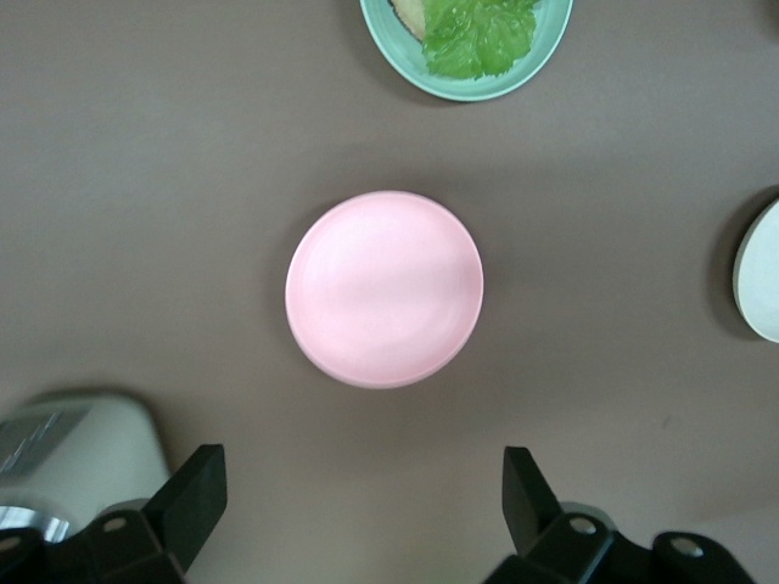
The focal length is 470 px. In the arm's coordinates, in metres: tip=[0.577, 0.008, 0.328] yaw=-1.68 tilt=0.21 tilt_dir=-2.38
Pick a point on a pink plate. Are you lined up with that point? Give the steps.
Pink plate: at (385, 280)
Where the gripper would land: (329, 288)
Gap right in the picture ~ 0.057 m
Gap up in the picture ~ 0.005 m
Picture right, in the arm's axes = (cos(yaw), sin(yaw)) = (cos(-1.68), sin(-1.68)) = (-0.109, -0.994)
Picture up, in the arm's axes = (-sin(yaw), cos(yaw)) = (0.994, -0.109)
Move = gap right * picture right + gap up * picture up = 0.057 * (-0.109, -0.994) + 0.005 * (0.994, -0.109) = (-0.001, -0.057) m
New position = tip + move = (0.577, 0.008) + (-0.001, -0.057) = (0.576, -0.049) m
Distance to move = sqrt((-0.001)**2 + (-0.057)**2) = 0.057 m
Lined up (within 0.02 m)? 0.057 >= 0.02, so no
